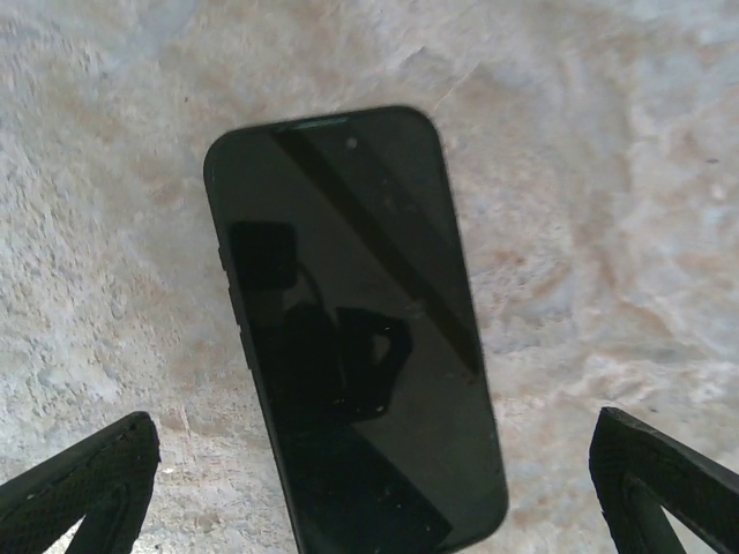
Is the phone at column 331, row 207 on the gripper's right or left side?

left

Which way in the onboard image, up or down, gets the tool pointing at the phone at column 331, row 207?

up

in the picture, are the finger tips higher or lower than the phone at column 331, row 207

Lower

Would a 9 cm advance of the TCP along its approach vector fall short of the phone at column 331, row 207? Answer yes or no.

No

